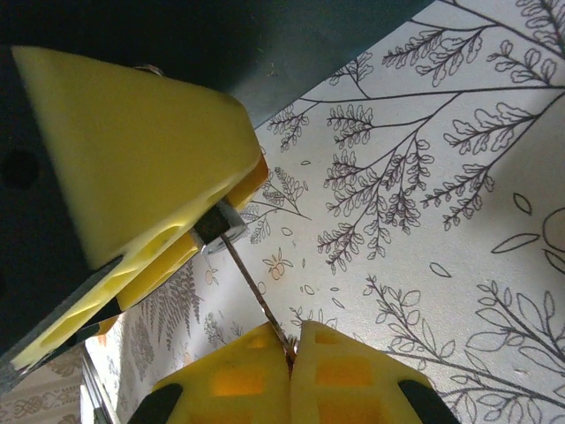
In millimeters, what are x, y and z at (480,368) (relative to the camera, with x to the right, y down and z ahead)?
(44, 35, 77)

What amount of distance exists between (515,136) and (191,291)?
186 millimetres

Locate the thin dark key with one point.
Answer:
(254, 288)

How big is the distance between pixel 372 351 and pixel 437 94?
0.06m

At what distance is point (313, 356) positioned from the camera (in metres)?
0.07

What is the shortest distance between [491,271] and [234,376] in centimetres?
5.9

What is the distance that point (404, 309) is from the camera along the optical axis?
92mm

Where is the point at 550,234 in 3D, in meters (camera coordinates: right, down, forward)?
(0.052, 0.004, 0.066)

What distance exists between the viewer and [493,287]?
0.245 feet

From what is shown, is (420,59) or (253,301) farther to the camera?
(253,301)

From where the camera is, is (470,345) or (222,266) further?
(222,266)

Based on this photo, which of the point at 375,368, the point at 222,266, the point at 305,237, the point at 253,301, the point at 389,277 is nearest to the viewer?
the point at 375,368

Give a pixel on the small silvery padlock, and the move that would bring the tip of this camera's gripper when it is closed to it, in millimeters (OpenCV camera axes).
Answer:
[214, 228], offset (-17, -32, -13)

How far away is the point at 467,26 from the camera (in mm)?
77

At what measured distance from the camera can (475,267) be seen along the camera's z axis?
7.7 centimetres

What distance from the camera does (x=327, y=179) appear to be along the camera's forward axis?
0.12 metres

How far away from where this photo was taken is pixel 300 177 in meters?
0.12

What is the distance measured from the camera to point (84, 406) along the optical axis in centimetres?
62.3

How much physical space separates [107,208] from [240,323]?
0.412ft
